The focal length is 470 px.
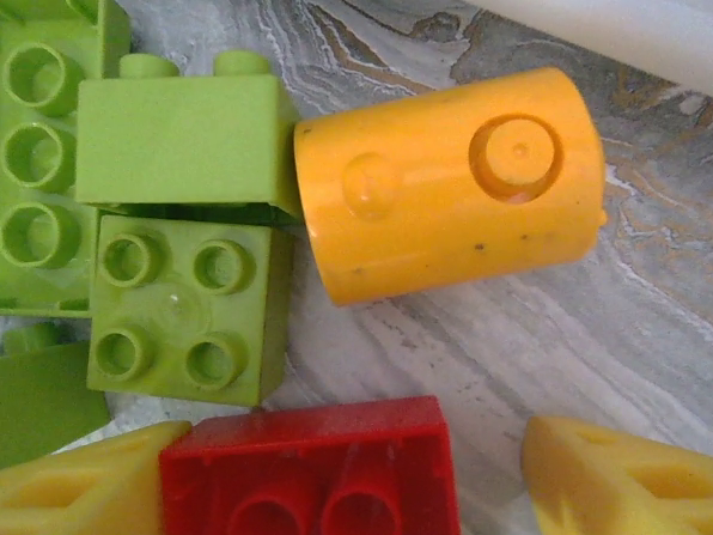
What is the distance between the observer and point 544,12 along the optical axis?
0.07 m

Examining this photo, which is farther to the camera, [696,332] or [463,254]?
[696,332]

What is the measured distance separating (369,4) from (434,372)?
0.261ft

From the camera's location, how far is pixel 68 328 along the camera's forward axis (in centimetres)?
10.3

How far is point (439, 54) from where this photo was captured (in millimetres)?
98

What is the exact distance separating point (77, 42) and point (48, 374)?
67 mm

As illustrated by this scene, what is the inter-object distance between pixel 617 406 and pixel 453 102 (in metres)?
0.07

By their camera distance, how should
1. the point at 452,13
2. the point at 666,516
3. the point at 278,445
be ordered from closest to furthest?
the point at 666,516, the point at 278,445, the point at 452,13

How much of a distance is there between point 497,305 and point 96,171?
0.08 meters

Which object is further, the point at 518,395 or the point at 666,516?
the point at 518,395

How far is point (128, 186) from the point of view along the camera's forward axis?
0.229ft

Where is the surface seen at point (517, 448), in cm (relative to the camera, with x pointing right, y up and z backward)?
(3.3, -3.7, -9.5)

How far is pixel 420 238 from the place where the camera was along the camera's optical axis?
7.0 cm

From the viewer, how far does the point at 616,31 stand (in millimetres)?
66

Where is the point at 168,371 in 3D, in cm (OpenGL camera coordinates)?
(-3.3, -1.8, -8.1)

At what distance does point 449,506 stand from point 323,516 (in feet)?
0.07

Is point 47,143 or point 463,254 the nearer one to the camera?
point 463,254

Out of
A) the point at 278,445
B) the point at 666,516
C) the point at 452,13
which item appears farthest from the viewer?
the point at 452,13

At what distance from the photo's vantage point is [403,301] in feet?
0.32

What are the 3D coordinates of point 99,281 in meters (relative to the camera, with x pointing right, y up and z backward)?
(-0.045, -0.003, -0.082)

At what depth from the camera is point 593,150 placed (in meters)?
0.07

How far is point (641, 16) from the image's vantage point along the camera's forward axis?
0.06 meters

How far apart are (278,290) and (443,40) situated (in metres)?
0.06
